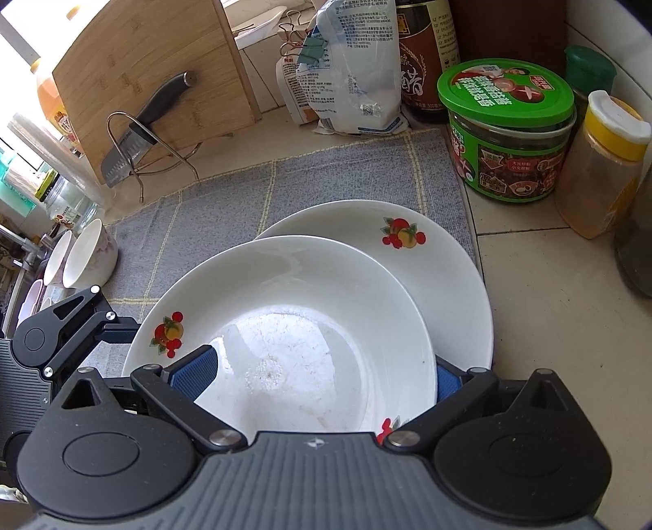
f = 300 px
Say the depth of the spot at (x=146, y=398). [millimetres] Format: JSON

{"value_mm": 71}

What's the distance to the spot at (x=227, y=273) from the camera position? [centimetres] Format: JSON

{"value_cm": 17.1}

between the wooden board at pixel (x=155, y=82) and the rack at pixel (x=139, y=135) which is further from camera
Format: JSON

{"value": "rack"}

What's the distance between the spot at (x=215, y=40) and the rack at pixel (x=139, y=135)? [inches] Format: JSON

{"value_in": 6.7}

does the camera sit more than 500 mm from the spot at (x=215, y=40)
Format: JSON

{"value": false}

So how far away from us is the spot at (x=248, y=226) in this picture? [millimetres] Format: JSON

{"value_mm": 289}

